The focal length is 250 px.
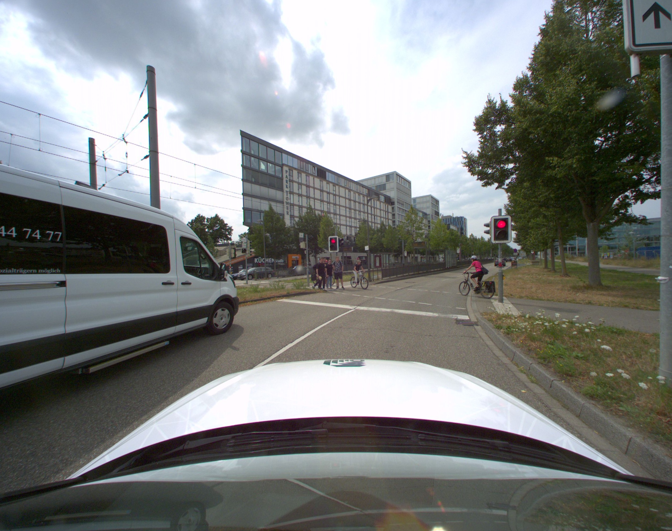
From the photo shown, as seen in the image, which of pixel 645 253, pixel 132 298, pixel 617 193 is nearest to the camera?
pixel 132 298

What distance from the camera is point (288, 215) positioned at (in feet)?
200

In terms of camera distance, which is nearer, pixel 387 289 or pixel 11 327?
pixel 11 327

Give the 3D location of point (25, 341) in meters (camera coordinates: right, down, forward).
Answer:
(-3.01, 0.73, 2.40)

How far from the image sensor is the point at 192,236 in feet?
15.3

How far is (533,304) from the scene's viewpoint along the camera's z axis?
881cm

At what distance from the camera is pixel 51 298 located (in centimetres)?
257

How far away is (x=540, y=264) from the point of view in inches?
1800

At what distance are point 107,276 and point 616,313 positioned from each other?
11.2 meters

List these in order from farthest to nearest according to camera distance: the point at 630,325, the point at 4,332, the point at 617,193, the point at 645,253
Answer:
the point at 645,253
the point at 617,193
the point at 630,325
the point at 4,332

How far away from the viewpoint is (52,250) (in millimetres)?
2591

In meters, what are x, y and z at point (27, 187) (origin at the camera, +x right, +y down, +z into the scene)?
(-3.02, -0.73, 2.42)

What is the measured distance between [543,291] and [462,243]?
4336cm

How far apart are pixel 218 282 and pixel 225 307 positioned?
0.55m

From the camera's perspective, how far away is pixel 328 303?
9.27 metres

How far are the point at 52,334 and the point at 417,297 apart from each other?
10410 millimetres

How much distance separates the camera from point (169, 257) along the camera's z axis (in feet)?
13.3

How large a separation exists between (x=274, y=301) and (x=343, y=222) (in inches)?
2799

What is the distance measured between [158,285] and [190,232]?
1.20 m

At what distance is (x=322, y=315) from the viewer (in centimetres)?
718

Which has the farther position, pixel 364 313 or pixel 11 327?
pixel 364 313

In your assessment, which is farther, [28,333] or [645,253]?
[645,253]

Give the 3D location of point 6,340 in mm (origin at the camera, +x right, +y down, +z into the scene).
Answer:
(-3022, 679, 2272)
